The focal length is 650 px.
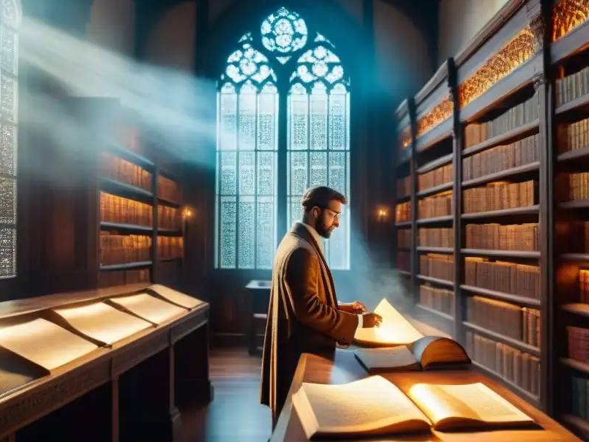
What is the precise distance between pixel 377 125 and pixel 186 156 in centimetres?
276

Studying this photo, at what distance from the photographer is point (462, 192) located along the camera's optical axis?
6033mm

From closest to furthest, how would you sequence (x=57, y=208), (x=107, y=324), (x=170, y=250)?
(x=107, y=324) < (x=57, y=208) < (x=170, y=250)

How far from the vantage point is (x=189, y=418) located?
5.22m

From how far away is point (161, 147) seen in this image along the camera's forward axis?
8726 millimetres

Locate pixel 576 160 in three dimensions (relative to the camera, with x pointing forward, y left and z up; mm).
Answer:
(4028, -1757, 375)

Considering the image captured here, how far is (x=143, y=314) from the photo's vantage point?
14.8ft

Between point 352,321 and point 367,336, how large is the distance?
0.19 meters

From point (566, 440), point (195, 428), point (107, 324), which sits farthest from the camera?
point (195, 428)

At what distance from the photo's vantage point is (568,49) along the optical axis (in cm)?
391

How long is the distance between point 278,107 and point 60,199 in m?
4.40

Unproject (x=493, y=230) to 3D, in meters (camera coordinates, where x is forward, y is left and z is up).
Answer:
(5.27, -1.61, -0.07)

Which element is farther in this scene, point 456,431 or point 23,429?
point 23,429

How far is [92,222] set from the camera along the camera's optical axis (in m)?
5.84

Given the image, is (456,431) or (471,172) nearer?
(456,431)

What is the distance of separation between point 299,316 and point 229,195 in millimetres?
6865

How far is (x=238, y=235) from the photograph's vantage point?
373 inches

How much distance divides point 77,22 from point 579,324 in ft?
18.7

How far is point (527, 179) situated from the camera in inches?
210

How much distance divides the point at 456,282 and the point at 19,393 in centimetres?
451

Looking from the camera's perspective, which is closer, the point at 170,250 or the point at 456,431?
the point at 456,431

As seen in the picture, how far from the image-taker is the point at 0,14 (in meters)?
5.92

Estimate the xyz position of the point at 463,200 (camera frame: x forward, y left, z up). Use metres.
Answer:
(6.02, -1.56, 0.19)
